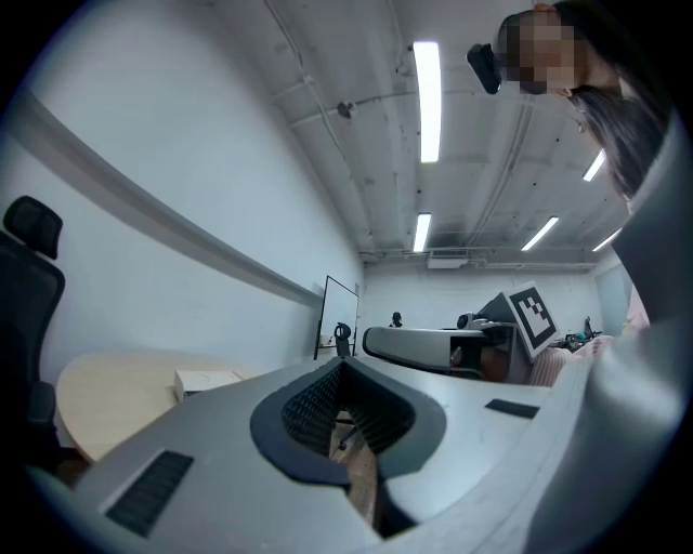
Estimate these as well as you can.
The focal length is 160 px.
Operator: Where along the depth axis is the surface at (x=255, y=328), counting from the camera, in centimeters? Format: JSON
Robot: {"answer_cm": 126.8}
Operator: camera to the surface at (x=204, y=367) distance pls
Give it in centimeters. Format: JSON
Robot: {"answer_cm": 65.5}
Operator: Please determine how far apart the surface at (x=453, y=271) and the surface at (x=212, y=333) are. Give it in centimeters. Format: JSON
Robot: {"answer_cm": 502.0}
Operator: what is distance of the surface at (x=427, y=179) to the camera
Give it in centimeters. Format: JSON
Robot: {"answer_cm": 232.4}
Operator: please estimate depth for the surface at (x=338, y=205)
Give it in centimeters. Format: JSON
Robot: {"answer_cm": 272.3}
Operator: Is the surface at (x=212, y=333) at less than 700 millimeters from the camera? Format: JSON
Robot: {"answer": false}
